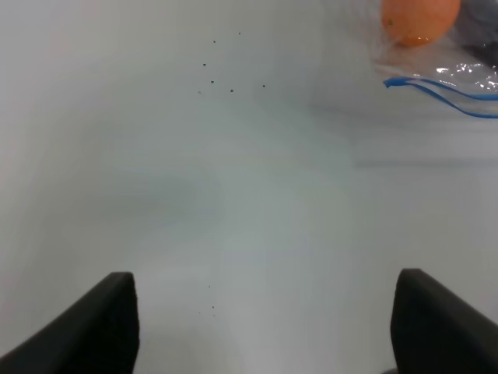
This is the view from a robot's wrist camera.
Measured along the approach axis, the fingertips are short of the blue strip at x=398, y=81 by 15 in.
To line up with the blue strip at x=398, y=81, the gripper must shift right.
